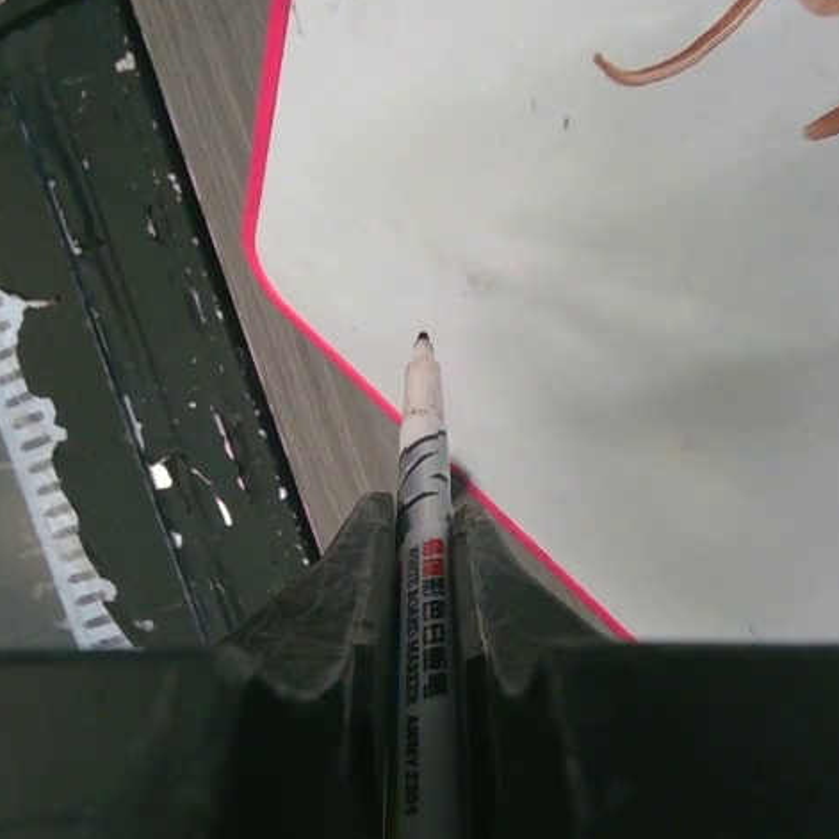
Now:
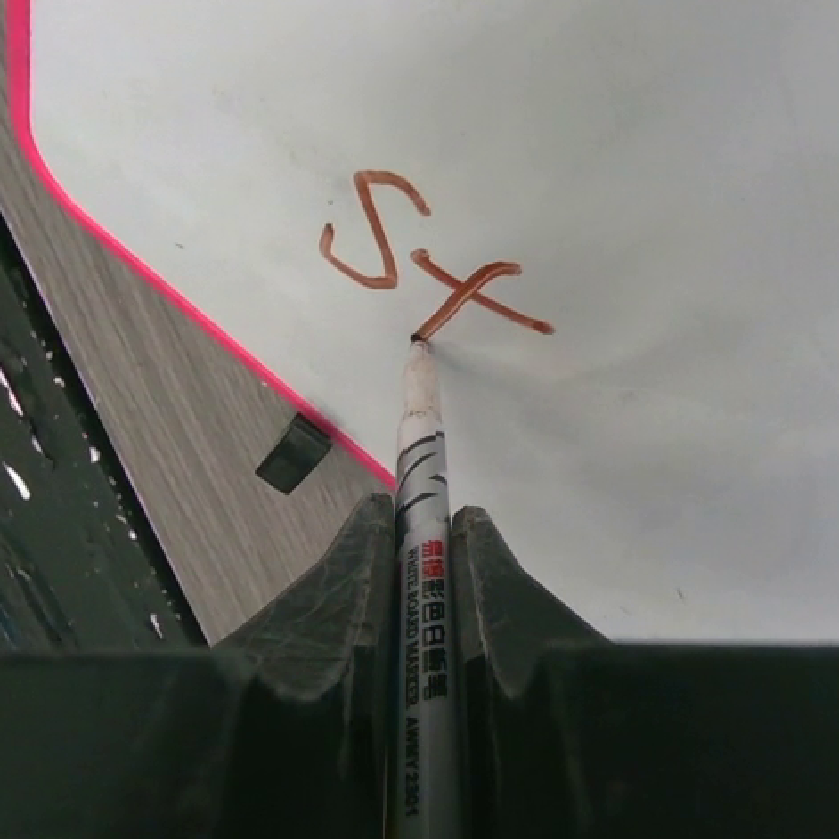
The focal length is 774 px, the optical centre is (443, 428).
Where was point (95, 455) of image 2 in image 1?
[283, 493]
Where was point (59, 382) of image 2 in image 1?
[262, 433]
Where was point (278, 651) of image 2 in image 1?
on the gripper
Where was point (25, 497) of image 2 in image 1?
[228, 524]
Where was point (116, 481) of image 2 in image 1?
[297, 515]
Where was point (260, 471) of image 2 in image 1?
hidden
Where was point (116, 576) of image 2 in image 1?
hidden
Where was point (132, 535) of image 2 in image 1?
[306, 561]
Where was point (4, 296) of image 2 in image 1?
[230, 367]
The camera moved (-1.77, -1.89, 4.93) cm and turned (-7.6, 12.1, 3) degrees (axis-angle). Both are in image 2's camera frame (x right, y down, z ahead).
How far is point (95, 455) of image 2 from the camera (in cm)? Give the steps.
Match in image 1: (283, 493)
Lens distortion: small
With the camera's turn undone = (283, 493) rotated by (7.6, -12.1, -3) degrees = (104, 404)
Disparity in y = 404 - 455 = -51 px
Pixels from centre = 404 - 428 = -24 px
Depth = (focal length * move down - pixels from centre * move ahead) / disparity = (774 * (-1.89) - (-24) * 4.93) / (-51) = (-1462.86 - (-118.32)) / (-51) = -1344.54 / (-51) = 26.4 cm
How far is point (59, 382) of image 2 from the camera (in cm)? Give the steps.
Match in image 1: (262, 433)
Lens distortion: small
With the camera's turn undone = (262, 433) rotated by (7.6, -12.1, -3) degrees = (73, 341)
Disparity in y = 341 - 382 = -41 px
Pixels from centre = 341 - 428 = -87 px
Depth = (focal length * move down - pixels from centre * move ahead) / disparity = (774 * (-1.89) - (-87) * 4.93) / (-41) = (-1462.86 - (-428.91)) / (-41) = -1033.95 / (-41) = 25.2 cm
